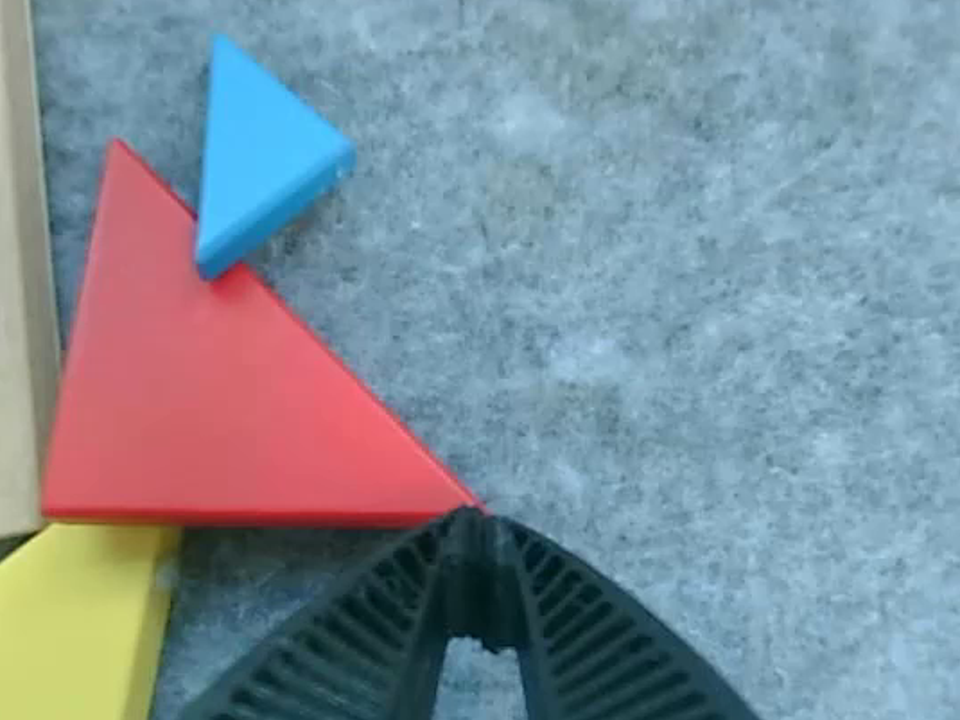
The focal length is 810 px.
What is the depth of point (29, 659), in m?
0.13
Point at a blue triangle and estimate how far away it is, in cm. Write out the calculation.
Position in the image: (273, 155)
Edge pixels: (203, 156), (350, 168)
Apparent size = sqrt((350 - 203)**2 + (168 - 156)**2) = 147 px
Physical size ~ 2.4 cm
Distance = focal length * physical size / apparent size = 810 * 2.4 / 147 = 13.2 cm
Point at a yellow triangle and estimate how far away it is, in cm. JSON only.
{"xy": [51, 640], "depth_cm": 12.7}
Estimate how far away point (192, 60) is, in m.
0.15
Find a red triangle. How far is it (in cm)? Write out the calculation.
Position in the image: (205, 410)
Edge pixels: (101, 516), (298, 320)
Apparent size = sqrt((298 - 101)**2 + (516 - 320)**2) = 278 px
Physical size ~ 4.1 cm
Distance = focal length * physical size / apparent size = 810 * 4.1 / 278 = 11.9 cm
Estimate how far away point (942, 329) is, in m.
0.13
